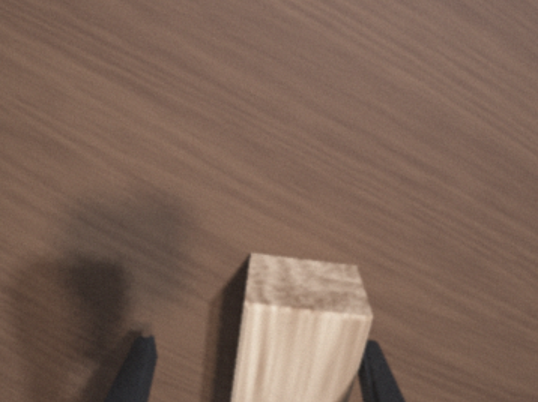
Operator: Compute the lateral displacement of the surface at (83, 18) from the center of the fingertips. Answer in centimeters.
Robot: 4.8 cm to the left.
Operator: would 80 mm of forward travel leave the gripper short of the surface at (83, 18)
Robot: No.
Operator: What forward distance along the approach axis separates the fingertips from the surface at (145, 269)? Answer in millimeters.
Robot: Approx. 25 mm.
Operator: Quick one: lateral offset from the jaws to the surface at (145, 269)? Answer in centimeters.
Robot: 3.4 cm to the left.
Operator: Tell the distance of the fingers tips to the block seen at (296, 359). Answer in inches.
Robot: Approx. 0.5 in.
